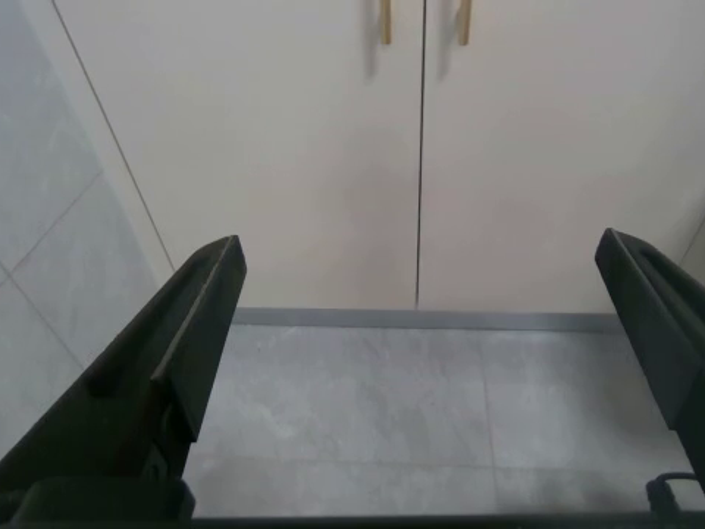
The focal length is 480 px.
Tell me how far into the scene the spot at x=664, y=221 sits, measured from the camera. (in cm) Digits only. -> 64.1
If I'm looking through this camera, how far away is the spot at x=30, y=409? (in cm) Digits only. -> 56.8
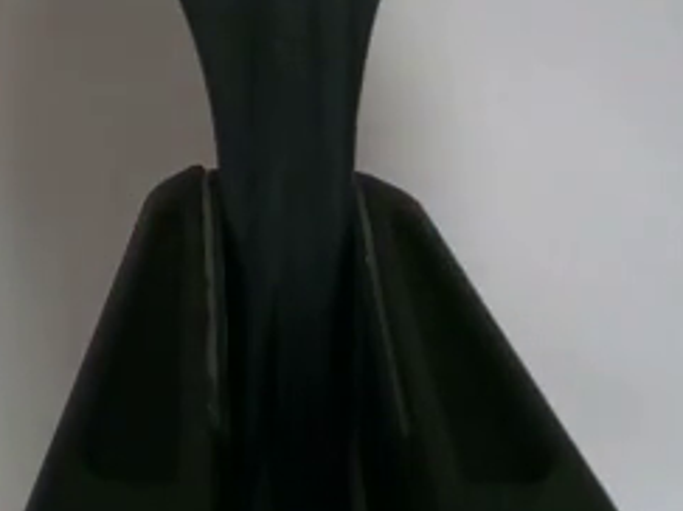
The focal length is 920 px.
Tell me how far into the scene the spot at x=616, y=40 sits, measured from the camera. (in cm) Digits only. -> 27.2
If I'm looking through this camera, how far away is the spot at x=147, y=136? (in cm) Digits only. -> 25.9
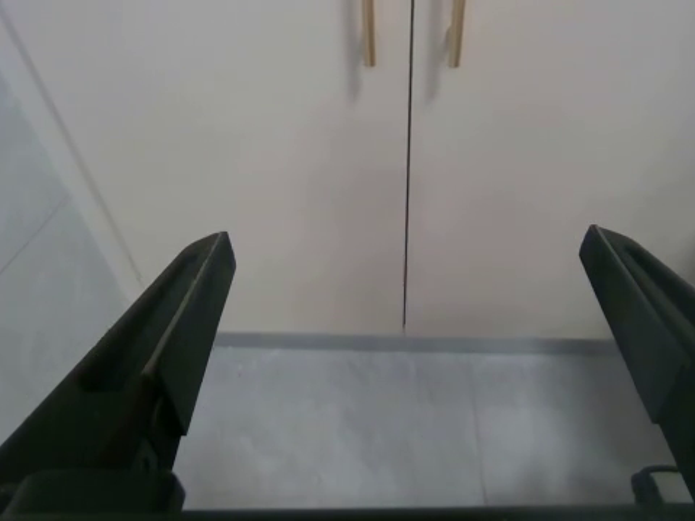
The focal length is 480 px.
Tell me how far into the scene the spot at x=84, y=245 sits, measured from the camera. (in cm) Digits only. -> 65.8
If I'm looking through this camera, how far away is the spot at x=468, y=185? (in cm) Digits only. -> 56.3
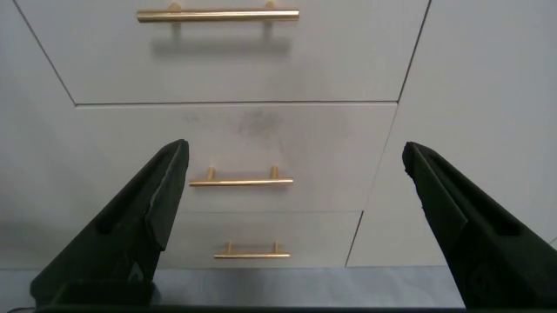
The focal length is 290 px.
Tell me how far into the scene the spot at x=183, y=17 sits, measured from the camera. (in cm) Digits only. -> 25.9
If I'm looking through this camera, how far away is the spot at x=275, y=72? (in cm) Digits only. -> 31.9
